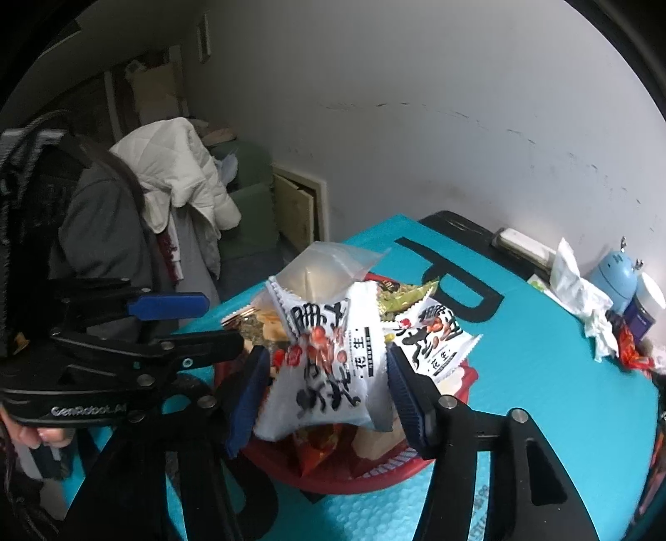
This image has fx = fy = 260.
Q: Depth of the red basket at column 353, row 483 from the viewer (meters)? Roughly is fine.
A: 0.11 m or so.
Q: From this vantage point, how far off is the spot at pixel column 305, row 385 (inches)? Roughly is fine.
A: The camera is 4 in from the spot at pixel column 305, row 385.
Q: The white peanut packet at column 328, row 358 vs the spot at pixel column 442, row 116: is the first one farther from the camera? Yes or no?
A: No.
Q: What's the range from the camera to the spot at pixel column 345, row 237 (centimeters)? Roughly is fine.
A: 85 cm, roughly.
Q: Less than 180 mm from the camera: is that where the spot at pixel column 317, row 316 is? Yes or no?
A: Yes.
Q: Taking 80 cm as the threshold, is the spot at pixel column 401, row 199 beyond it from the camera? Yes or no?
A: No.
